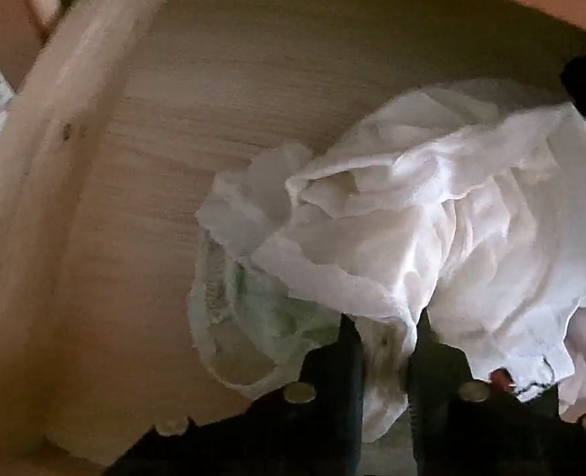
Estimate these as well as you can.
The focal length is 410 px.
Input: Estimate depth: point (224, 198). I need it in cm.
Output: 17.4
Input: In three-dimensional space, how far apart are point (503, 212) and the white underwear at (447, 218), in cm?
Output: 2.3
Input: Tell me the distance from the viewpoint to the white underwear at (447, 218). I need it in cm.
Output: 12.5
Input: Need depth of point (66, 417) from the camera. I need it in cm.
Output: 15.1
